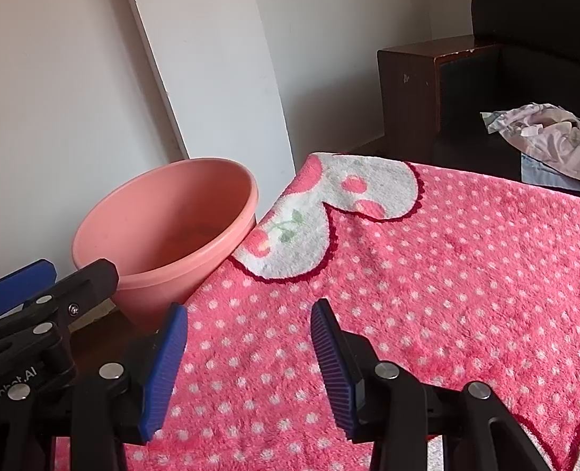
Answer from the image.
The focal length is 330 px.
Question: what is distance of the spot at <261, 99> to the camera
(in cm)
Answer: That's 76.8 centimeters.

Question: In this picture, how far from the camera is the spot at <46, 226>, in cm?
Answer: I'd say 71.3 centimeters.

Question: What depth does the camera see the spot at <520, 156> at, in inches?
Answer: Approximately 23.1 inches.

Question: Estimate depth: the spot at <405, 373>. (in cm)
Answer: I'd say 7.9 centimeters.

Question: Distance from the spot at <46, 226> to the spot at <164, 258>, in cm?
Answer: Looks like 53.0 centimeters.

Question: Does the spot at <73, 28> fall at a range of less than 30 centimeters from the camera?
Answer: no

